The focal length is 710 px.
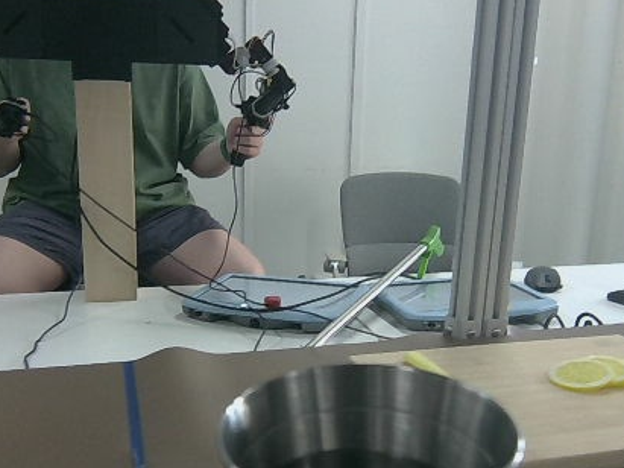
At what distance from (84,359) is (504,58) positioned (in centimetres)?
68.7

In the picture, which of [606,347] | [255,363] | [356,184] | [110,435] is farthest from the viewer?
[356,184]

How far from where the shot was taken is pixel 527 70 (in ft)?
2.520

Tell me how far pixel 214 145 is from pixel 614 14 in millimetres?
1726

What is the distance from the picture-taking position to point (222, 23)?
4.189 feet

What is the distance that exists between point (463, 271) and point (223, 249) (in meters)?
0.850

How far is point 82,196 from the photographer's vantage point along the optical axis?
125.7cm

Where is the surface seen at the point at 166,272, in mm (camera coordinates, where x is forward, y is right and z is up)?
(1556, -322, -86)

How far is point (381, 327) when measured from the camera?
46.05 inches

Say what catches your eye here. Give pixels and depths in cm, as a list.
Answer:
- seated person [167, 142]: 178.5 cm

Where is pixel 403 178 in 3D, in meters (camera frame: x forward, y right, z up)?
(2.500, 0.319, 0.193)

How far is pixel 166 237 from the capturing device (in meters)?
1.595

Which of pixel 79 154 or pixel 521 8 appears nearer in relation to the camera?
pixel 521 8

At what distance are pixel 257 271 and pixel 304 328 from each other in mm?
443

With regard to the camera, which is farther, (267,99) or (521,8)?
(267,99)

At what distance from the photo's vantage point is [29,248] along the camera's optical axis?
1.448 m

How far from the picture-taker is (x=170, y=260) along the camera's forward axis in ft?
5.107

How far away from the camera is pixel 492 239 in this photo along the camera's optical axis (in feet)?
2.597
